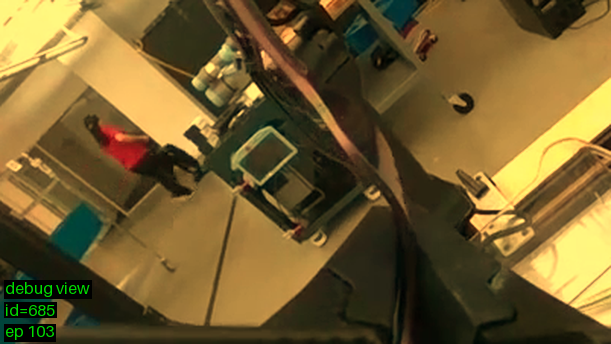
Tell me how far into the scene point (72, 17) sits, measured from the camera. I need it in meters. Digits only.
4.59
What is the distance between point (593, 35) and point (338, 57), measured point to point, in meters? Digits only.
2.41
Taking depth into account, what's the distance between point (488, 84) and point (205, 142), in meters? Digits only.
1.65
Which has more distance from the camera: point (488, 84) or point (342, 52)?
point (488, 84)
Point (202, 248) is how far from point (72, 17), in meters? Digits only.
2.44
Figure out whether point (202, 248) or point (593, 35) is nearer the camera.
point (593, 35)
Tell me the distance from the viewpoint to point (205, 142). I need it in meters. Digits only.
2.74
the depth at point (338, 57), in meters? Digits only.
0.47
